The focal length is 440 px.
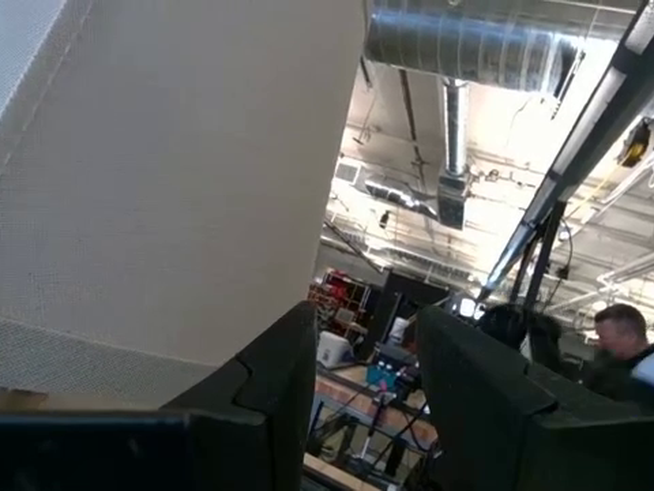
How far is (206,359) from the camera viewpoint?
152 millimetres

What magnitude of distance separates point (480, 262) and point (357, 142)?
1.962 meters

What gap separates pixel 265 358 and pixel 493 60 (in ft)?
8.894

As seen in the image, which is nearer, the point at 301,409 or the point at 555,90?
the point at 301,409

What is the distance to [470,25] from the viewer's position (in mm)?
2322

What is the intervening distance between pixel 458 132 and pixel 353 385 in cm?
232.3

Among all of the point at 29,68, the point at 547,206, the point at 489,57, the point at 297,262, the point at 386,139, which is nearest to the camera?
the point at 29,68

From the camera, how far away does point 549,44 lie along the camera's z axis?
221.8 centimetres

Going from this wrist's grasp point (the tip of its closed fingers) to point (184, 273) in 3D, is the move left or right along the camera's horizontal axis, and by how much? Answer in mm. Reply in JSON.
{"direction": "left", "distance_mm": 59}

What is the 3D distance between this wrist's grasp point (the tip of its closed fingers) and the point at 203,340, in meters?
0.070

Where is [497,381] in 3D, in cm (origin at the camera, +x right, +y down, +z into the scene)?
(2.7, 2.1, 6.8)

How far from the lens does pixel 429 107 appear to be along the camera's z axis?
403.5 centimetres

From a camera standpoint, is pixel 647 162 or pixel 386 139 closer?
pixel 647 162

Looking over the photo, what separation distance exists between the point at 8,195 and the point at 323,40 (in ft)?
0.499

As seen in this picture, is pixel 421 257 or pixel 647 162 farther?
pixel 421 257

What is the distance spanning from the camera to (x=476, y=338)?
0.276 ft

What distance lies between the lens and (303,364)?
0.257ft

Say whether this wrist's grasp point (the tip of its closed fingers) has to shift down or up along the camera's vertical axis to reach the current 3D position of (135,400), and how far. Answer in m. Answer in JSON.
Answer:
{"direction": "down", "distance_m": 0.026}

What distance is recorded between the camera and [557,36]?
2182 mm

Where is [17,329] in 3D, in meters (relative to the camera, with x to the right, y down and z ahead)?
(-0.079, 0.021, 0.113)

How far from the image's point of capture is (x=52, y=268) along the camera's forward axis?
11.9 centimetres

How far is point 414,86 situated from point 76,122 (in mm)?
4079

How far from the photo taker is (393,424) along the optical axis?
204.0 centimetres

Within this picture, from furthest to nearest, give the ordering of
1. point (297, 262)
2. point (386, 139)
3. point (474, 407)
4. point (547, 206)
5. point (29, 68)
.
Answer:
point (386, 139) > point (547, 206) > point (297, 262) > point (29, 68) > point (474, 407)

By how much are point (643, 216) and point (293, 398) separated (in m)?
4.813

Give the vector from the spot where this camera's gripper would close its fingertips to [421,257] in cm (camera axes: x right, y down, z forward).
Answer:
(110.9, 11.9, 509.9)

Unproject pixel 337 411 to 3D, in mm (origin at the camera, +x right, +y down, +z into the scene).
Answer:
(49, 794, 2104)
